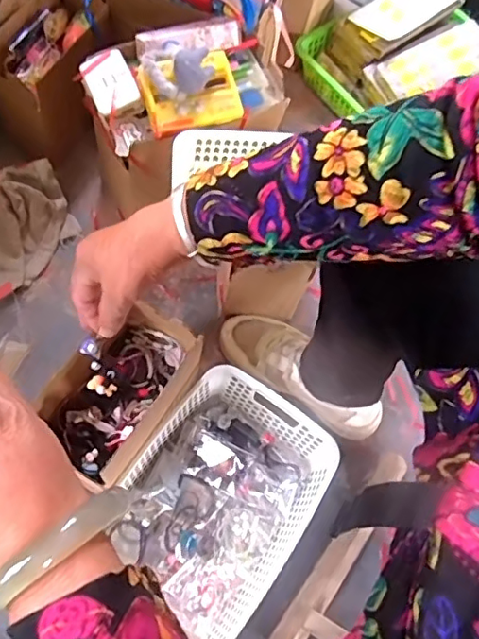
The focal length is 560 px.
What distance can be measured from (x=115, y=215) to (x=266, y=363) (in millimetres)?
350

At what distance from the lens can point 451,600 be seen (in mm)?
250

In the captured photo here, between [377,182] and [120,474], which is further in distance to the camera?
[120,474]

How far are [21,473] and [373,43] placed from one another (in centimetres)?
96.1

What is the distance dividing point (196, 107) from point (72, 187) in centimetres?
32.4

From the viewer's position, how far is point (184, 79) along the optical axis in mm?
664

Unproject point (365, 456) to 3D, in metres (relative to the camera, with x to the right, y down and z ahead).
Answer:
(0.168, 0.185, 0.793)

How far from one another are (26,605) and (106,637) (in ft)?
0.113

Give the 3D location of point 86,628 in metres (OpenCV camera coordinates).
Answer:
(-0.058, 0.116, 0.211)

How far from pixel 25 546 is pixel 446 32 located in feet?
3.514

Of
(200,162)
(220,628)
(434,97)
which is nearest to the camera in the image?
(434,97)

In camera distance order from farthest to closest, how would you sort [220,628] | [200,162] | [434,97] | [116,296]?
[200,162] > [220,628] > [116,296] > [434,97]

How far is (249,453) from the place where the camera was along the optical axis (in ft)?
2.383

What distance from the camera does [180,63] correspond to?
25.86 inches

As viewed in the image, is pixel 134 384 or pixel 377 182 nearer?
pixel 377 182

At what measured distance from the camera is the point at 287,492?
27.98 inches

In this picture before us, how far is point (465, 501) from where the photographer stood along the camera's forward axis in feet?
0.884

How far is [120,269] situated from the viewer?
392 mm

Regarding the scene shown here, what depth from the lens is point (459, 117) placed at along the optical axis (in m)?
0.313

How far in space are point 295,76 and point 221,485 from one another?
2.575 feet

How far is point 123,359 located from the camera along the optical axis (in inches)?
27.62

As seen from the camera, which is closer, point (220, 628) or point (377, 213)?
point (377, 213)

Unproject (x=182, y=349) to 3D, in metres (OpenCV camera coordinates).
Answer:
(-0.073, 0.037, 0.703)
